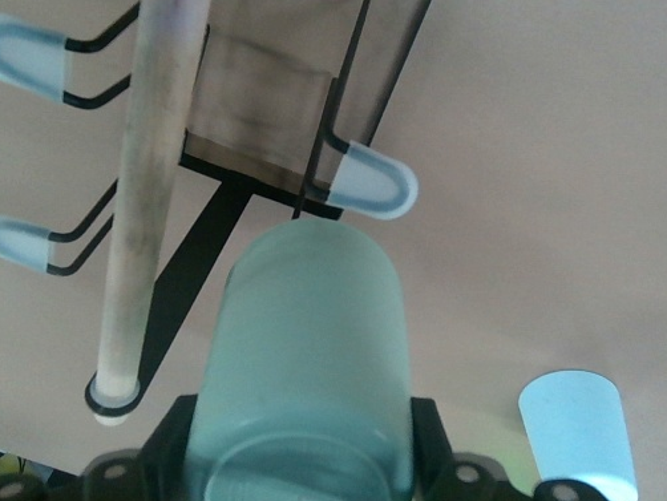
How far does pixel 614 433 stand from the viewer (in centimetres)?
35.9

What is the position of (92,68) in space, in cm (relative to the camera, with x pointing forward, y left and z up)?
(30.1, 14.2, 10.8)

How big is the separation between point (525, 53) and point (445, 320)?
19.5 centimetres

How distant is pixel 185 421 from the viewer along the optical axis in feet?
0.460

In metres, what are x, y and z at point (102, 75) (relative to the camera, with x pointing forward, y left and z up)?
(0.303, 0.137, 0.104)

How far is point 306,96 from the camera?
294 millimetres

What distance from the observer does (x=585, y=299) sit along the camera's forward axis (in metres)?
0.349

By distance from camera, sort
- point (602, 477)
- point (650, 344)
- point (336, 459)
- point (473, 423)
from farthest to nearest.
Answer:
1. point (473, 423)
2. point (650, 344)
3. point (602, 477)
4. point (336, 459)

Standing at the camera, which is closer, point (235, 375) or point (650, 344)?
point (235, 375)

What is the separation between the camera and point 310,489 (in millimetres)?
121

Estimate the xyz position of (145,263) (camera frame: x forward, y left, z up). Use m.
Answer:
(0.148, 0.054, -0.004)

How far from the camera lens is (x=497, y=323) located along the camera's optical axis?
1.225ft

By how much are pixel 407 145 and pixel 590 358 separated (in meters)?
0.220

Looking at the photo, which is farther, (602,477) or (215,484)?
(602,477)

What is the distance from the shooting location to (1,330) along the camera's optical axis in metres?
0.466

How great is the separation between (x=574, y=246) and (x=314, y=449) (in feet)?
0.872

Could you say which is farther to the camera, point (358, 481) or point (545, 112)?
point (545, 112)

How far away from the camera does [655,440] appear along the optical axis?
423mm

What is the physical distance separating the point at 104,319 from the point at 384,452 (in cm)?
10.0

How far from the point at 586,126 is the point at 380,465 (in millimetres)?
236

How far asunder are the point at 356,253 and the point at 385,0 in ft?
0.497

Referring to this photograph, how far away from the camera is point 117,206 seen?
137mm

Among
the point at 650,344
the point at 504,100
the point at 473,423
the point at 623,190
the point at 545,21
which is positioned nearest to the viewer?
the point at 545,21
